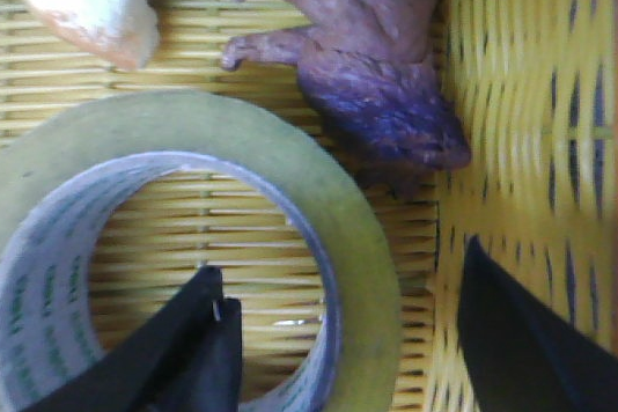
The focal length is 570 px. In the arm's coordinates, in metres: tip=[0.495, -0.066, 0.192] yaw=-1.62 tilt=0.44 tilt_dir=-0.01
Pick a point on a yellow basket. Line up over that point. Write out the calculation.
Yellow basket: pixel (556, 32)
Where the gripper would land: (351, 291)
Error right in the picture: about 0.052 m
Error up in the picture: about 0.061 m
Picture right, in the arm's axes = (cos(yaw), sin(yaw)) = (cos(-1.62), sin(-1.62)) = (-0.049, -0.999)
Picture up, in the arm's axes = (-sin(yaw), cos(yaw)) = (0.999, -0.049)
Move = error right * picture right + error up * picture up = 0.052 * (-0.049, -0.999) + 0.061 * (0.999, -0.049) = (0.058, -0.055) m
Goal = tip + move = (0.495, -0.066) + (0.058, -0.055) = (0.553, -0.121) m
Distance to move = sqrt(0.058^2 + (-0.055)^2) = 0.080 m
Lined up already (within 0.02 m)? 0.080 >= 0.02, so no
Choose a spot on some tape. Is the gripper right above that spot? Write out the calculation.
Tape: pixel (42, 204)
Where the gripper would land: (351, 291)
Error right in the picture: about -0.072 m
Error up in the picture: about 0.021 m
Picture right, in the arm's axes = (cos(yaw), sin(yaw)) = (cos(-1.62), sin(-1.62)) = (-0.049, -0.999)
Picture up, in the arm's axes = (-sin(yaw), cos(yaw)) = (0.999, -0.049)
Move = error right * picture right + error up * picture up = -0.072 * (-0.049, -0.999) + 0.021 * (0.999, -0.049) = (0.025, 0.071) m
Goal = tip + move = (0.495, -0.066) + (0.025, 0.071) = (0.520, 0.005) m
Distance to move = sqrt(0.025^2 + 0.071^2) = 0.075 m
Lined up (within 0.02 m)? 0.075 >= 0.02, so no
